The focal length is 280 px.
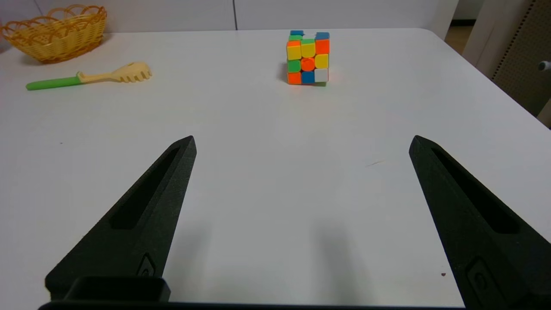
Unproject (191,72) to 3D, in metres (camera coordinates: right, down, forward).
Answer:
(-0.136, -0.133, 0.439)

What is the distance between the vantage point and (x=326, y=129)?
1.047 ft

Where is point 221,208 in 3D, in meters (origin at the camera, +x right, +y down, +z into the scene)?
(-0.048, 0.044, 0.238)

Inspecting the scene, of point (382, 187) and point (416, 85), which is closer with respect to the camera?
point (382, 187)

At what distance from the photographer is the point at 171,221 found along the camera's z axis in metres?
0.091

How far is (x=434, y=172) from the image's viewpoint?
97mm

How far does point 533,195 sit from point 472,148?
2.64 inches

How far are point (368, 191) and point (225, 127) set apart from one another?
0.175m

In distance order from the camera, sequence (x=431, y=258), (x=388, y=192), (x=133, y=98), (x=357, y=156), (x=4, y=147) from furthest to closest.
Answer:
(x=133, y=98)
(x=4, y=147)
(x=357, y=156)
(x=388, y=192)
(x=431, y=258)

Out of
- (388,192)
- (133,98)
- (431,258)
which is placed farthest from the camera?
(133,98)

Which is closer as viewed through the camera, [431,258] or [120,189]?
[431,258]

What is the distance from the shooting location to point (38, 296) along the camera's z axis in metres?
0.186

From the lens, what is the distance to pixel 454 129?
313 mm

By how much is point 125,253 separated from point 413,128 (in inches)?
12.53

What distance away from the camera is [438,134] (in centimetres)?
30.7

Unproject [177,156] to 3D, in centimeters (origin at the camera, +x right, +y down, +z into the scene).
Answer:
(-3.6, 0.0, 10.1)

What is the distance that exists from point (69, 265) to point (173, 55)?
500 millimetres

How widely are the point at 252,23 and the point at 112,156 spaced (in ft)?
1.379

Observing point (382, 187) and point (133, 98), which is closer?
point (382, 187)

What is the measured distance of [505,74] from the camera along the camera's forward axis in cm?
83.4

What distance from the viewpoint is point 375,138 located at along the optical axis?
305 mm

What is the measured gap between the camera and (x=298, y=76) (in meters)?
0.394

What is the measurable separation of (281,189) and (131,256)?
0.191 metres
